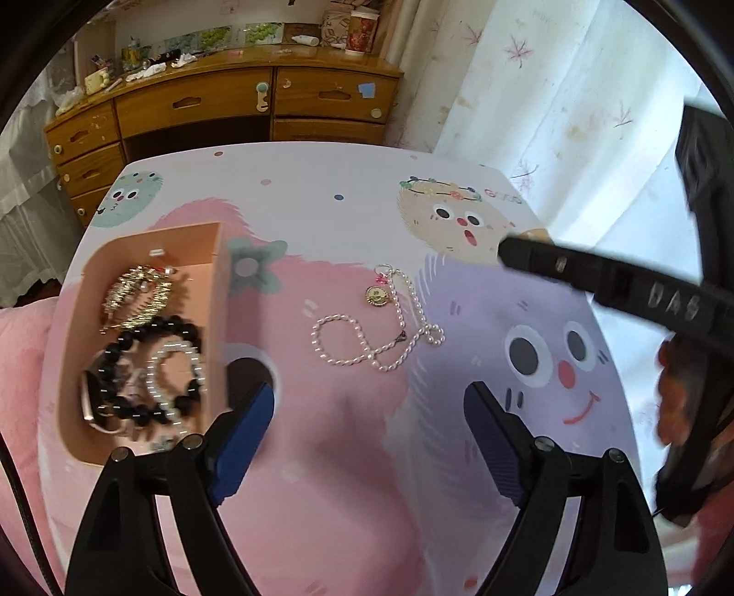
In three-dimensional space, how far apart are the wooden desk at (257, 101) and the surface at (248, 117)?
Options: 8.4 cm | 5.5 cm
5.5 cm
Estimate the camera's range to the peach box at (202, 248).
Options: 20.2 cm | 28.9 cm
20.2 cm
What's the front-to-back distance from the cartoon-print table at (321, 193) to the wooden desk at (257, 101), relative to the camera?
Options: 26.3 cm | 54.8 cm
26.3 cm
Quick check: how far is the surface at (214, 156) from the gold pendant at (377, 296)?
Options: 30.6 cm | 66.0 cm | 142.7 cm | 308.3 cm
30.6 cm
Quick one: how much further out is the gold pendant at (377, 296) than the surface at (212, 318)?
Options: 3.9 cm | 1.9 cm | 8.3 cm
8.3 cm
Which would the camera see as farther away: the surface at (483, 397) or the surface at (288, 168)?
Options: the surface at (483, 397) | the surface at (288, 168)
the surface at (288, 168)
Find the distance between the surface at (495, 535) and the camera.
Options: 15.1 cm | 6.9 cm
15.1 cm
